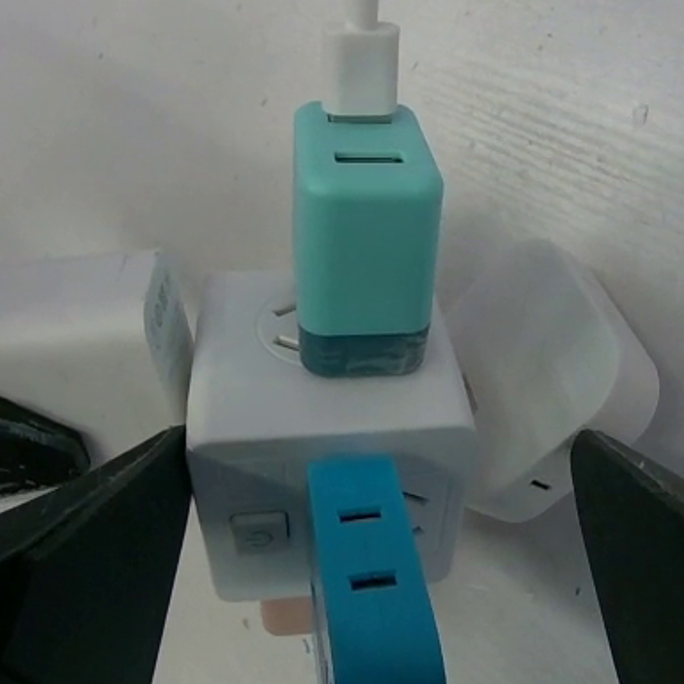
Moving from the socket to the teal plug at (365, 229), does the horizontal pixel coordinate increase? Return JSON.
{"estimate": "yes"}
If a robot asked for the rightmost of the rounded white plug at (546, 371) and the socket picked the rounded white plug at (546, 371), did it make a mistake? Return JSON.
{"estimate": "no"}
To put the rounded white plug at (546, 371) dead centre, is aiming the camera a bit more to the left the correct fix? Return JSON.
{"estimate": "no"}
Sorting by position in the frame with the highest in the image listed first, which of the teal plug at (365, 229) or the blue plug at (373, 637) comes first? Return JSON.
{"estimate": "the teal plug"}
